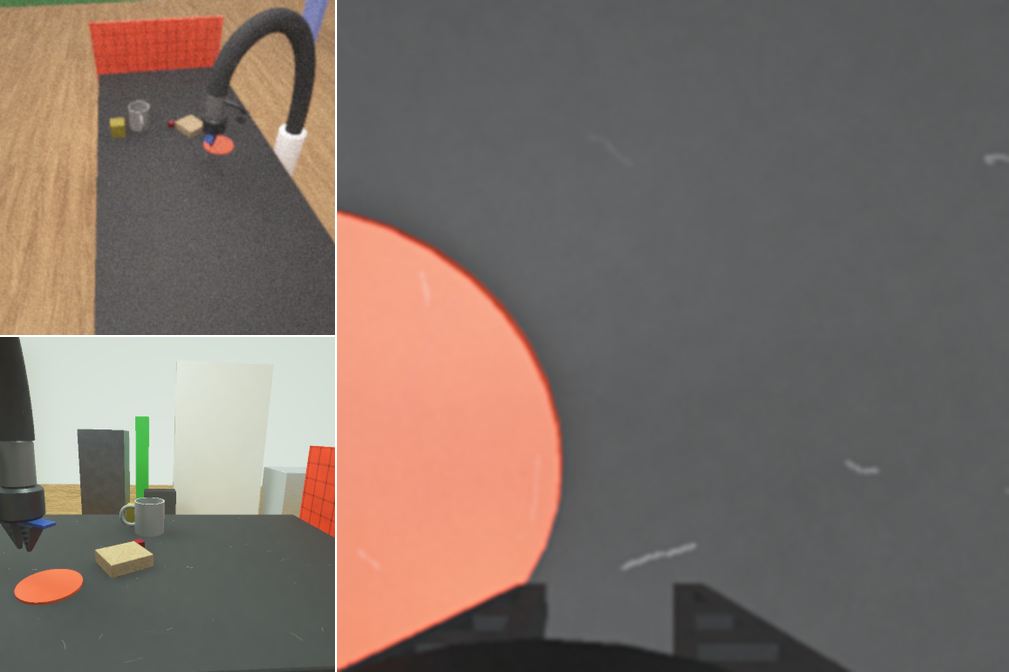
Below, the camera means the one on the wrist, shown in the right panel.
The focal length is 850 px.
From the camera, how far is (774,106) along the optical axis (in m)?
0.156

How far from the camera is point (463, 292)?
16.0 cm

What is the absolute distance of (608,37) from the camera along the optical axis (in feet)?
0.502

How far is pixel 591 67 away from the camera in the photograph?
0.506 ft

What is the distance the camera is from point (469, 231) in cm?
16.2

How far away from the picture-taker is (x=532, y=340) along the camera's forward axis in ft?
0.547

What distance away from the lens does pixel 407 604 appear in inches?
6.97

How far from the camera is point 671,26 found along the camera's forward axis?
0.501ft

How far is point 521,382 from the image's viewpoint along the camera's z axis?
16.5 centimetres
